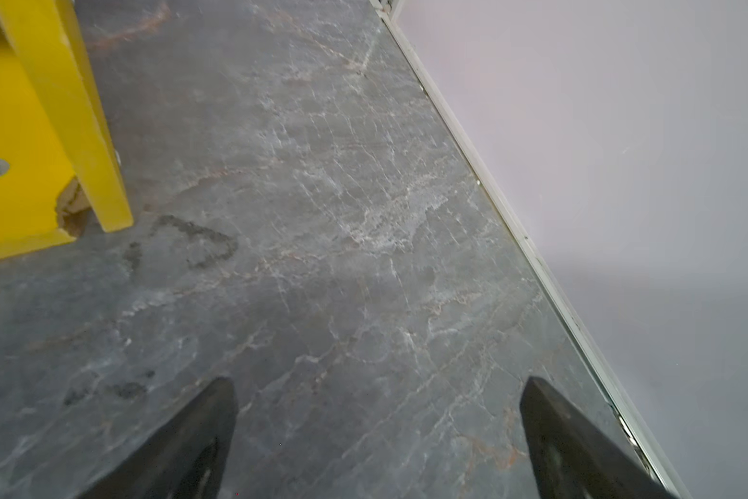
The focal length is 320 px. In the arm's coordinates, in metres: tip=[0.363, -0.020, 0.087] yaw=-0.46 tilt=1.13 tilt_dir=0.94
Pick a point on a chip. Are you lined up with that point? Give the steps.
Chip: pixel (71, 214)
Spot straight below the gripper: (316, 423)
Gap right in the image: about -0.123 m
Gap up in the image: about 0.072 m
Image right, in the arm's axes = (cos(yaw), sin(yaw)) = (cos(-0.46), sin(-0.46)) = (0.896, -0.444)
Image up, in the arm's axes = (-sin(yaw), cos(yaw)) = (0.444, 0.896)
Move = gap right * image right + gap up * image up = -0.123 * (0.896, -0.444) + 0.072 * (0.444, 0.896) = (-0.078, 0.119) m
New position = tip + move = (0.363, -0.020) + (-0.078, 0.119) = (0.285, 0.099) m
Distance to move = sqrt((-0.078)^2 + 0.119^2) = 0.142 m
Lined up (within 0.02 m)? 0.142 >= 0.02, so no
